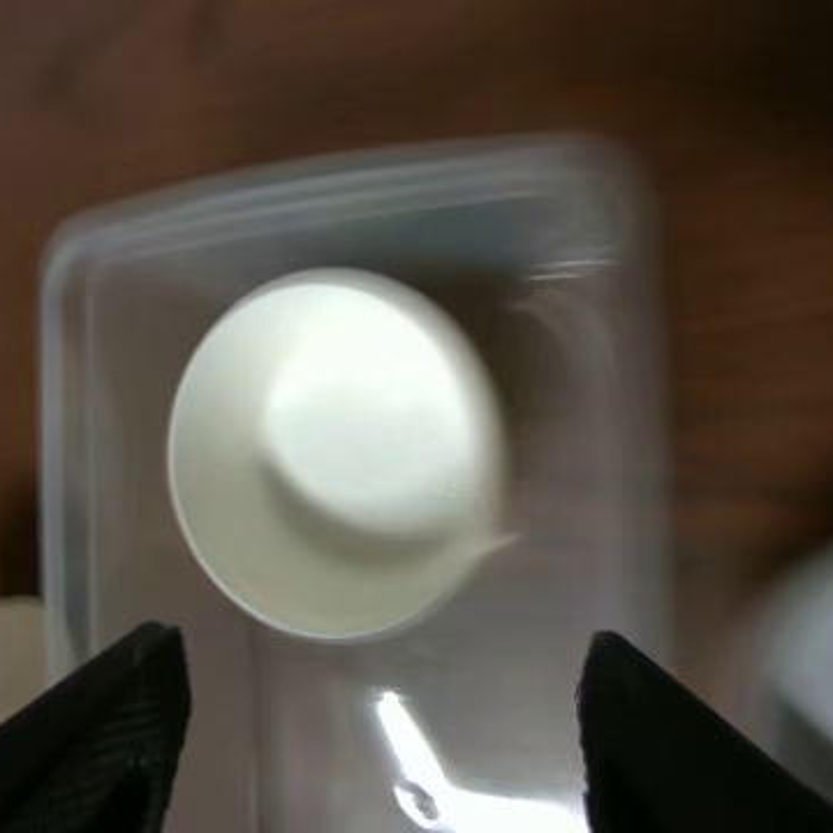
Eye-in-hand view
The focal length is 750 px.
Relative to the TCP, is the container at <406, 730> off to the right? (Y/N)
Y
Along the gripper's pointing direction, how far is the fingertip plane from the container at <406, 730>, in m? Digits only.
0.159
